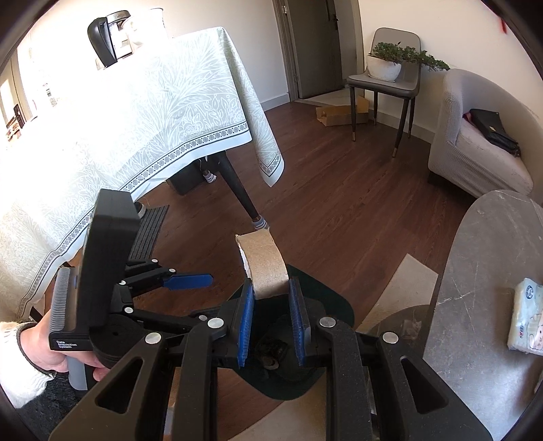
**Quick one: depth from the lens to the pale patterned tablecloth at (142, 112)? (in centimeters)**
~29.0 cm

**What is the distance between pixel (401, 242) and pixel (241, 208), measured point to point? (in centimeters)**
~70.5 cm

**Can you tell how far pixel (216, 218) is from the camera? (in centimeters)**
~94.1 cm

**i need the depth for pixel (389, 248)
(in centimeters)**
~69.3 cm

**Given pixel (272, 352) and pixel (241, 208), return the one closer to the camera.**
Pixel (272, 352)

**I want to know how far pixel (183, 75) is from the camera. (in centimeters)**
~29.3 cm

